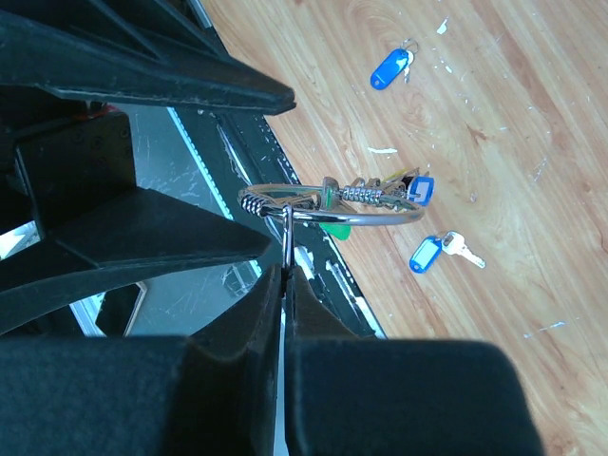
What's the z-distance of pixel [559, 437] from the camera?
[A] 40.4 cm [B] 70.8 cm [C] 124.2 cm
A
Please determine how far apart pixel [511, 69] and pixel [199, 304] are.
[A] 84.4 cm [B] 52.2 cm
B
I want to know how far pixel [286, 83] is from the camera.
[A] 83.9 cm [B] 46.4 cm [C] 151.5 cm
B
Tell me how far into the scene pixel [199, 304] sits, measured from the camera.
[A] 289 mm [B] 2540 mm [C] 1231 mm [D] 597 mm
D
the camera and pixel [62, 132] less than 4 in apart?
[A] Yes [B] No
B
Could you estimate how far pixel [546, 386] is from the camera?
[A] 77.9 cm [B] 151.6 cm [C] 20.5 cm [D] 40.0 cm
D
